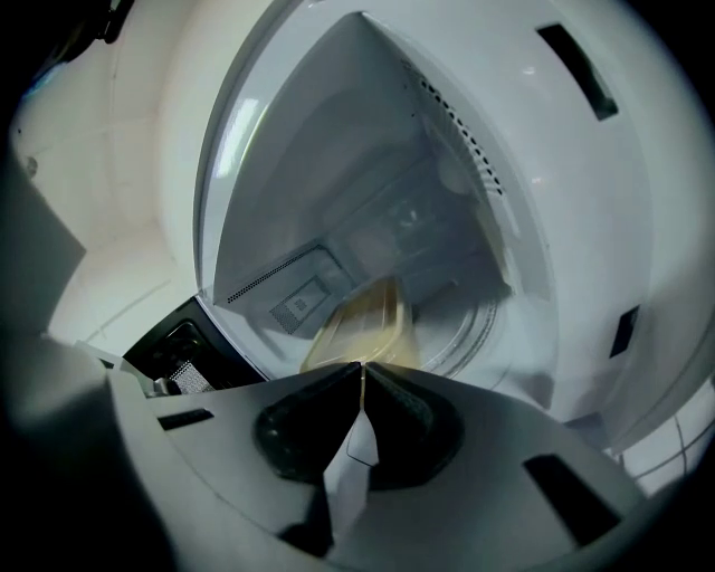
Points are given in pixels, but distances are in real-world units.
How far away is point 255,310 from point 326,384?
0.211 m

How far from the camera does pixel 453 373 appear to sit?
0.109 meters

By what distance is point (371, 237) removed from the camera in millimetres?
340

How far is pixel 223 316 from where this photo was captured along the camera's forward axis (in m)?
0.188

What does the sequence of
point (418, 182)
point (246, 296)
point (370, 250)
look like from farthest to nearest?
point (370, 250) > point (418, 182) > point (246, 296)

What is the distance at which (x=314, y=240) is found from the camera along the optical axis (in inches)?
13.53

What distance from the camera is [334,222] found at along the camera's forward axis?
1.092 feet

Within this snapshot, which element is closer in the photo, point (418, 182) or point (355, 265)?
point (418, 182)

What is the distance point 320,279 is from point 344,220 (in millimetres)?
138

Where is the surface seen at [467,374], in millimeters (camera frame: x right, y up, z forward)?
(77, -66, 101)

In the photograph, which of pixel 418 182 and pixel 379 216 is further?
pixel 379 216

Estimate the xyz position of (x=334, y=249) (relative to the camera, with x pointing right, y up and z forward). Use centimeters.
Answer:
(-6.0, 7.6, 38.0)

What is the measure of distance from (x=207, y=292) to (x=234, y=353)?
9.0 centimetres

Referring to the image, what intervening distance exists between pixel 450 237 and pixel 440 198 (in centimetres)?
6.9

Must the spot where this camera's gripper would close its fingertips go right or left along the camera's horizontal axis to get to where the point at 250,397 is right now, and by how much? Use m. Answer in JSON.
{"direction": "left", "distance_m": 0.037}

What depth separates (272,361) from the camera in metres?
0.212

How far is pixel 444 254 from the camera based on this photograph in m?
0.284

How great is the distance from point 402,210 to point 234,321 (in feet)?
1.047

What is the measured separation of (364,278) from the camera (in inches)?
15.63

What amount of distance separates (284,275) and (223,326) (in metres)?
0.131

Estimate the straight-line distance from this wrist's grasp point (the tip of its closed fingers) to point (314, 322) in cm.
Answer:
22.8

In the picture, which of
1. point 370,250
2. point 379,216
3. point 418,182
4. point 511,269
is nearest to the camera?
point 511,269

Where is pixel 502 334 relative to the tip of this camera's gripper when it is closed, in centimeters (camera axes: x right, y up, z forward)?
(11.8, 1.2, 0.0)

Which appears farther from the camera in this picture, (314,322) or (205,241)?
(314,322)

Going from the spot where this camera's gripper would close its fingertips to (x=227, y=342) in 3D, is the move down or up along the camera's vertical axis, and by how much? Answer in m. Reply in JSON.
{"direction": "down", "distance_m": 0.028}

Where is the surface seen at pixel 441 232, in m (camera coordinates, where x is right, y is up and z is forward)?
(0.141, 0.087, 0.271)

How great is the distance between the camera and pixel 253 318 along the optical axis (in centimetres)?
22.1
